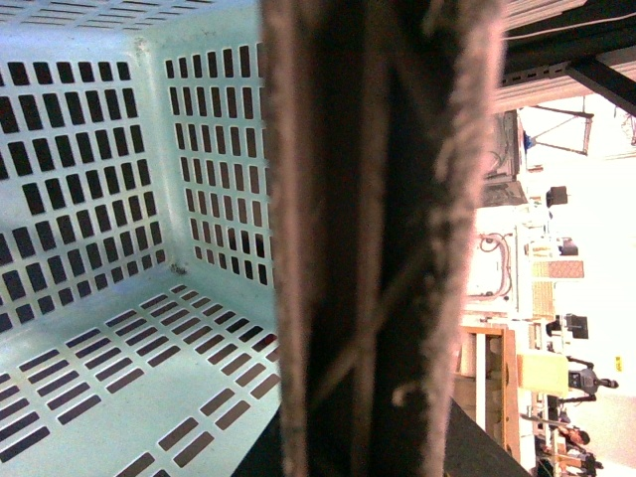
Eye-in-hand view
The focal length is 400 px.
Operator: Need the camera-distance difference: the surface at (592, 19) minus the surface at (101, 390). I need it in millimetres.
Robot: 533
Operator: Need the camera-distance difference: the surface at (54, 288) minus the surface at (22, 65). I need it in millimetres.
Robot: 22
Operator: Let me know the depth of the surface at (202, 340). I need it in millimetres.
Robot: 143
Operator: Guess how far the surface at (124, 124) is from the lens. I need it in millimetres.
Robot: 142
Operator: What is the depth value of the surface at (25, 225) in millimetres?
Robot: 129
